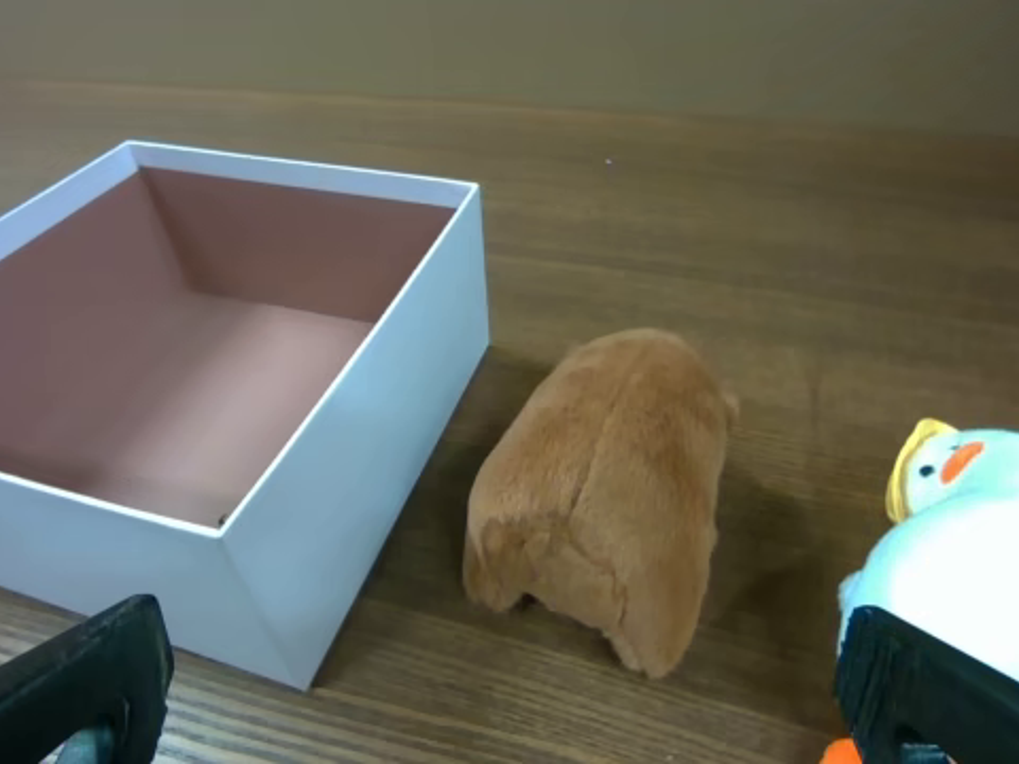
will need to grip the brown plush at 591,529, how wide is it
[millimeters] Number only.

71

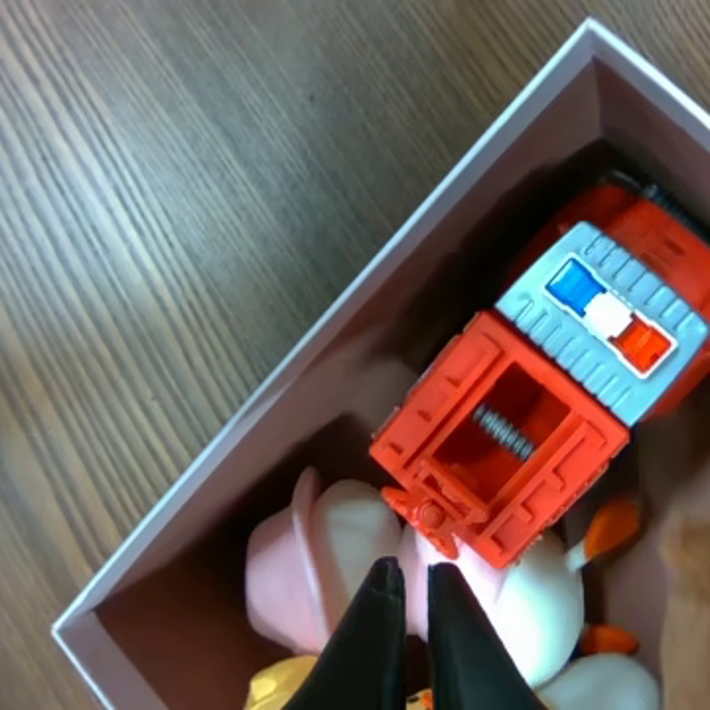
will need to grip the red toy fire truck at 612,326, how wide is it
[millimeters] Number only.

42

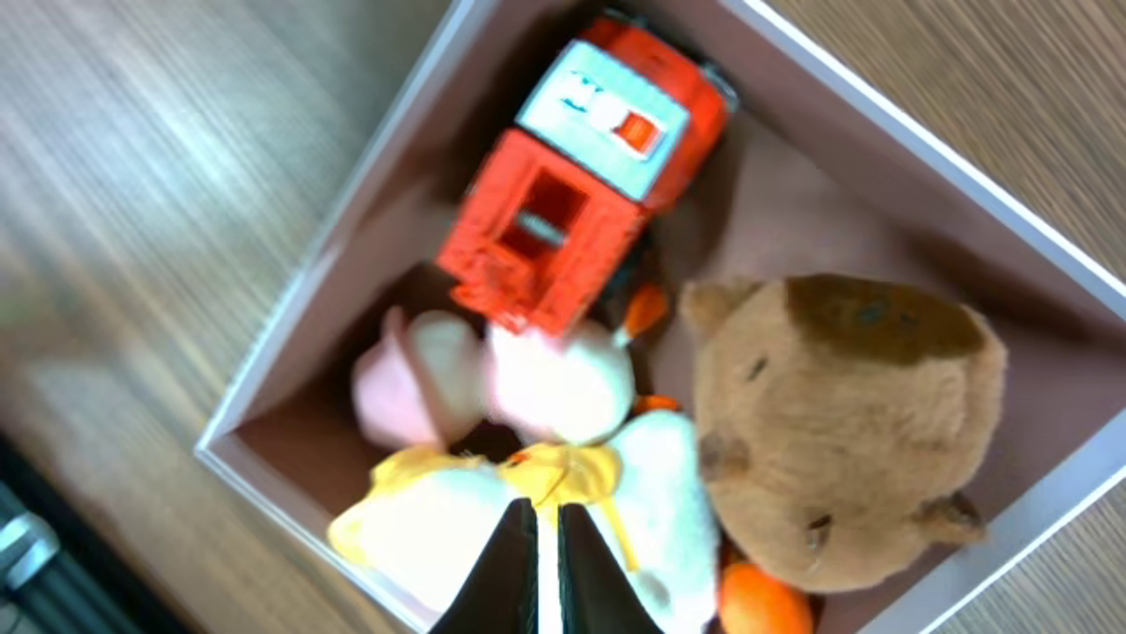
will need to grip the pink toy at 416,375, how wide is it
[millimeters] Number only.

43

